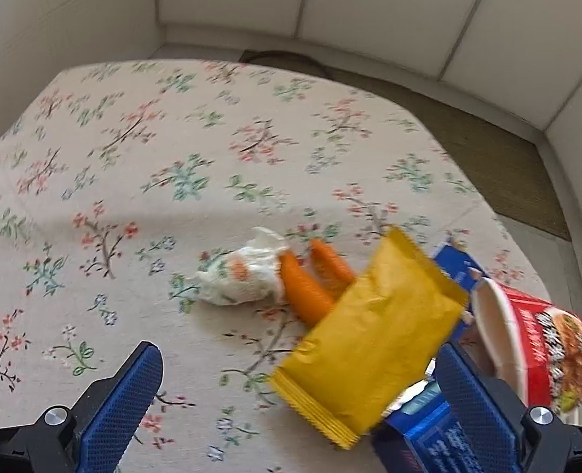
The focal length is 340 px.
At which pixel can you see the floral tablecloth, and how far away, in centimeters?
[126,180], 23.6 centimeters

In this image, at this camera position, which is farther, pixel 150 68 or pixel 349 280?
pixel 150 68

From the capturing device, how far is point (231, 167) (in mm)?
256

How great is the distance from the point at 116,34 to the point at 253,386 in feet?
2.59

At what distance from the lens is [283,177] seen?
26.0cm

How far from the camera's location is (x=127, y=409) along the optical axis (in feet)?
0.25

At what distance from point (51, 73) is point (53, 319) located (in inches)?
20.45

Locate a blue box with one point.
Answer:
(443, 465)

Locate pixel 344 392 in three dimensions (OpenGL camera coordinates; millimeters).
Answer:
(27, -79, -158)

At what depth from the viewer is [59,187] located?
22.7cm

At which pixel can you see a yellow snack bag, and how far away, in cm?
[369,332], 17.4 cm

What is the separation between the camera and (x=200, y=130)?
27.3 cm

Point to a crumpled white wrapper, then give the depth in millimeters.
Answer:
[241,272], 189 millimeters

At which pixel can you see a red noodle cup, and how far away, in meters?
[542, 349], 0.158 meters

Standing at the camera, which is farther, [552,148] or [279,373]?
[552,148]

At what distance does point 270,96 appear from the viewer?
0.31 m

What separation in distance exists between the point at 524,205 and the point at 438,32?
48.4 cm

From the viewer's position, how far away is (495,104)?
2.621ft

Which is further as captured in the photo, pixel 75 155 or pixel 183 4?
pixel 183 4

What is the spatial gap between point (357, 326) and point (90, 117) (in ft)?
0.98

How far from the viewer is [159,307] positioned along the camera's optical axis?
0.648 feet

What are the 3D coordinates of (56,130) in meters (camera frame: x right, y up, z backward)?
(-0.230, 0.106, -0.262)
